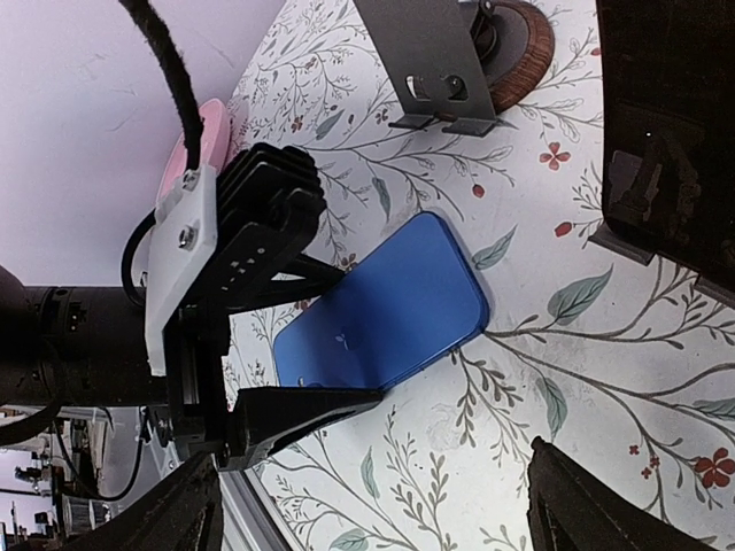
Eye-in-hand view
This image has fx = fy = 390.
Q: Which of the spot at pixel 147,137 and the phone stand @ 427,57 is at the front, depth-wise?
A: The phone stand @ 427,57
Q: Which of the spot at pixel 105,210 and the spot at pixel 395,410 is at the front, depth-wise?
A: The spot at pixel 395,410
Q: Which of the spot at pixel 357,272 and the spot at pixel 148,466 is at the front, depth-wise?
A: The spot at pixel 357,272
Q: Which of the spot at pixel 334,264 and the spot at pixel 620,164 is at the front, depth-wise?
A: The spot at pixel 620,164
